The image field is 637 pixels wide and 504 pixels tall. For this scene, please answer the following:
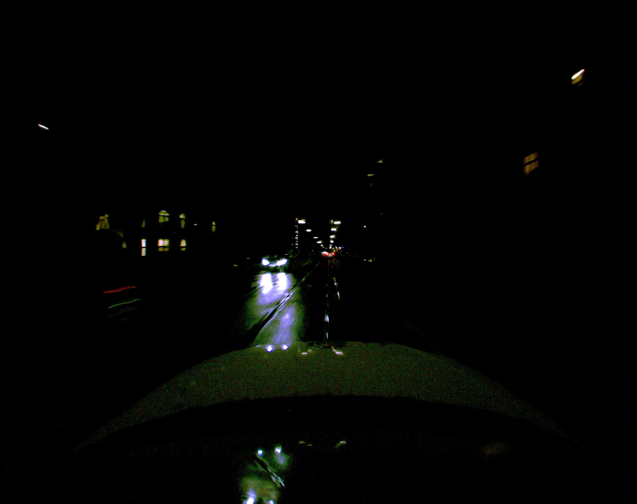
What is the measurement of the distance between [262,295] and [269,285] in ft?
8.79

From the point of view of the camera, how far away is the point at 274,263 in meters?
21.0

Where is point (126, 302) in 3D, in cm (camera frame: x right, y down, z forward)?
(-412, 108, 500)

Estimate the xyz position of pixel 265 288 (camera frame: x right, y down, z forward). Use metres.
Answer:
(-2.38, 1.57, 9.93)

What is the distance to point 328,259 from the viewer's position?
59.6m

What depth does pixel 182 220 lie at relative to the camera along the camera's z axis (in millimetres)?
32233

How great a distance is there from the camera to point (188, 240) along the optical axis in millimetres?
33070

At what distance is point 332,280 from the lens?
41.1 feet

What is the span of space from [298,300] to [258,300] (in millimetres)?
1240

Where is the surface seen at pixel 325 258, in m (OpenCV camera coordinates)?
(0.74, 1.88, 59.64)

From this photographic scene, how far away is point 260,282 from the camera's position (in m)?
12.3

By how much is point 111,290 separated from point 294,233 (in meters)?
56.2

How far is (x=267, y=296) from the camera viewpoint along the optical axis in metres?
8.08

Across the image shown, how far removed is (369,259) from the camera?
97.2 ft

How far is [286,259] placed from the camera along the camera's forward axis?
70.6 ft
